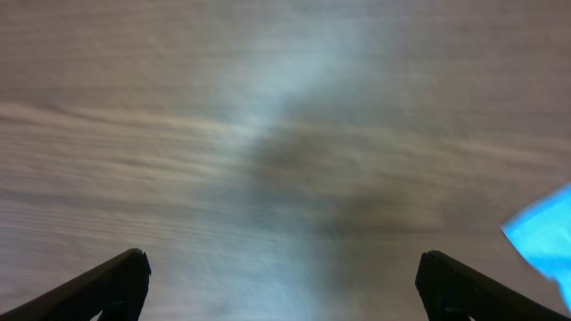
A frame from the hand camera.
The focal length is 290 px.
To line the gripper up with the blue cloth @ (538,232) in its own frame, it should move 0.20 metres right and 0.07 metres down.
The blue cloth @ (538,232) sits 0.23 metres from the gripper's fingertips.
